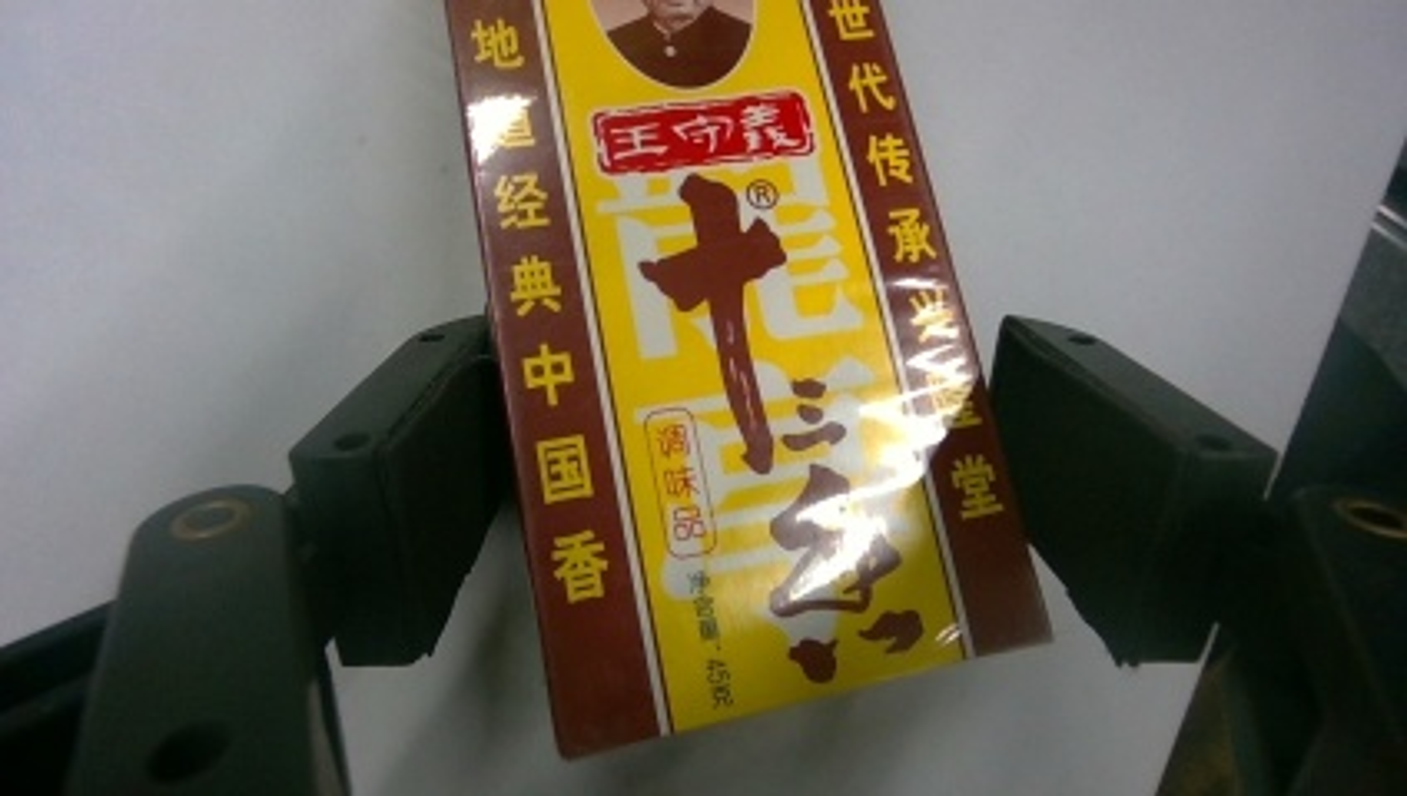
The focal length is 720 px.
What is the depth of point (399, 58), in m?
0.114
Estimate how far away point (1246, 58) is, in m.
0.139
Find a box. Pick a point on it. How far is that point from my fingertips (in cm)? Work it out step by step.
Where the fingertips would meet: pixel (735, 367), depth ≈ 10.8 cm
Box: pixel (778, 558), depth ≈ 8.2 cm
Forward = object depth - fingertip depth = 8.2 - 10.8 = -2.6 cm
Right of the fingertips ≈ 0.4 cm
Down from the fingertips ≈ 2.3 cm
Distance = sqrt(forward^2 + right^2 + down^2) = sqrt((-2.6)^2 + 0.4^2 + 2.3^2) = 3.5 cm
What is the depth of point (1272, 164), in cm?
13.4
